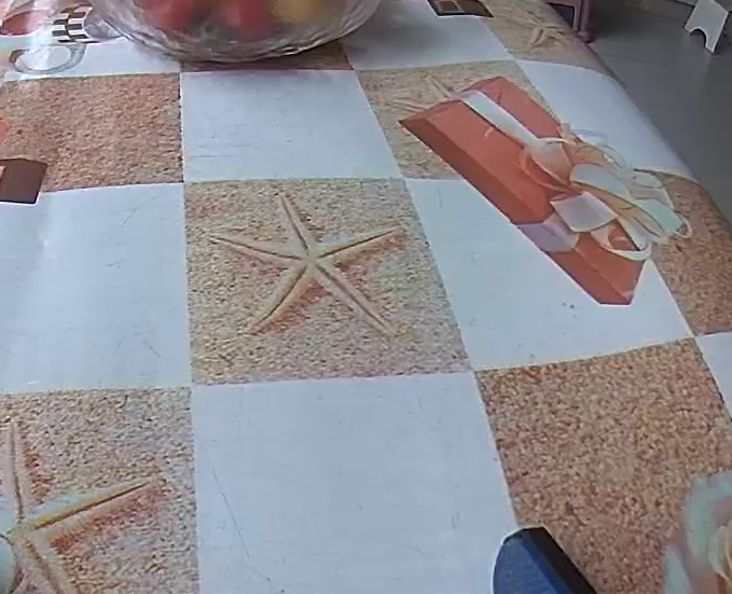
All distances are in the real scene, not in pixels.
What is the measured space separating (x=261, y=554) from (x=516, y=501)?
5.1cm

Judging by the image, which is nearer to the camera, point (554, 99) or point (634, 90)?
point (554, 99)

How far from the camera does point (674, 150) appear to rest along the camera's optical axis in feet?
0.743

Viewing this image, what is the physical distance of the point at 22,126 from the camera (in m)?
0.182

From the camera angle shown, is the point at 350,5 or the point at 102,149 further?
the point at 350,5

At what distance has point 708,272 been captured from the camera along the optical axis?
0.179 meters

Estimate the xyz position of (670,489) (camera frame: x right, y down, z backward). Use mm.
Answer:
(69, 40, -131)

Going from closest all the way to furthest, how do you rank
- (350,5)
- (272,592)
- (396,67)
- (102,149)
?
(272,592) < (102,149) < (350,5) < (396,67)

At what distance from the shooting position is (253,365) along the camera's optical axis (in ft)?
0.449

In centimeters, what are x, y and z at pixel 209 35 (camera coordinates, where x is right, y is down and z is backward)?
(-4.7, -8.6, -19.9)

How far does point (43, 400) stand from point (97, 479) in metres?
0.022

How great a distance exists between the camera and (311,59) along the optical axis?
0.761ft

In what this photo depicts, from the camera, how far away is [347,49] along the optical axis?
0.240 m

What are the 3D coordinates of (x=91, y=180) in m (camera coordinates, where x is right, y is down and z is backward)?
(-0.074, -0.033, -0.169)

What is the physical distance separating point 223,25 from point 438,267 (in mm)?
105

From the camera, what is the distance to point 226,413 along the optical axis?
0.128 meters

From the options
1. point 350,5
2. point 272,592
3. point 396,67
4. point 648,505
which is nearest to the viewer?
point 272,592

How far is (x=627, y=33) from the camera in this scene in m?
1.833

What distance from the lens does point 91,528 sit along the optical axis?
0.349ft

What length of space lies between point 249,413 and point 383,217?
0.069 meters

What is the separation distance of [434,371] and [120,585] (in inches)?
3.10

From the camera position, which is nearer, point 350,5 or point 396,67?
point 350,5

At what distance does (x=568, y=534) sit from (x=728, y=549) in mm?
41
